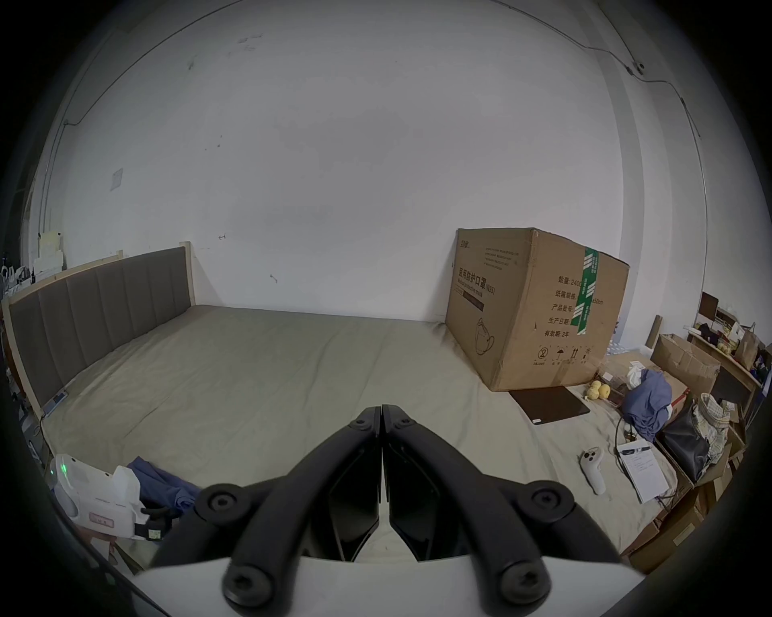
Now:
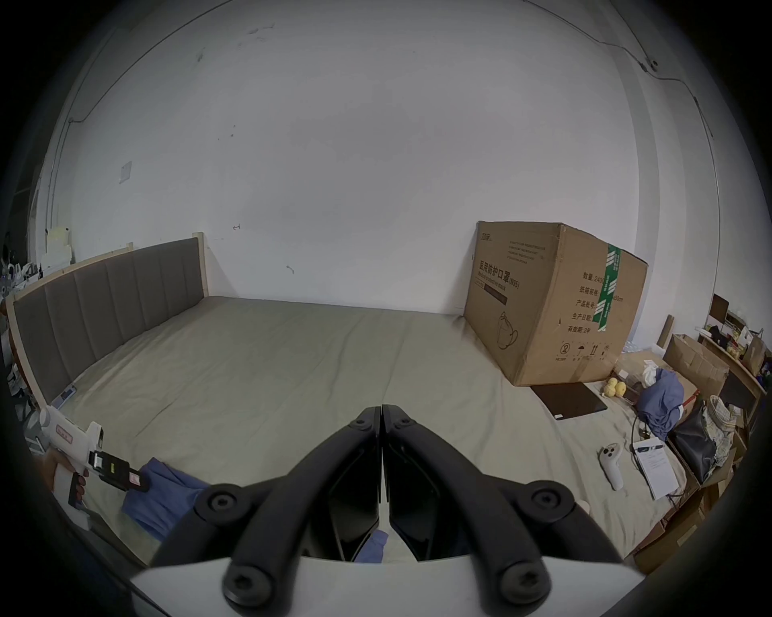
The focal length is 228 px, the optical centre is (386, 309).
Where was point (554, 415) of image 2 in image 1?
[532, 420]
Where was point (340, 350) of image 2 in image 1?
[319, 357]
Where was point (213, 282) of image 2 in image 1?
[199, 291]
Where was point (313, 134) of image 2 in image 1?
[296, 145]
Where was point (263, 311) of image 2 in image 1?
[247, 320]
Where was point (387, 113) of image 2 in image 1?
[367, 123]
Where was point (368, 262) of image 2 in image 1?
[349, 271]
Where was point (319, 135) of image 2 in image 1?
[302, 146]
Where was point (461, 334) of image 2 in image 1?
[441, 340]
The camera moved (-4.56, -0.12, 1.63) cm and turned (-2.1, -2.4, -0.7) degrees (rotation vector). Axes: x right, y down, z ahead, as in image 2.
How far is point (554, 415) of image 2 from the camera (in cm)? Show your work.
In image 1: (532, 420)
Lens distortion: too large to triangulate
Depth by eye ≈ 48.0 cm
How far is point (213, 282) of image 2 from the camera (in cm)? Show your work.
In image 1: (199, 291)
Lens distortion: too large to triangulate
Depth by eye ≈ 111.1 cm
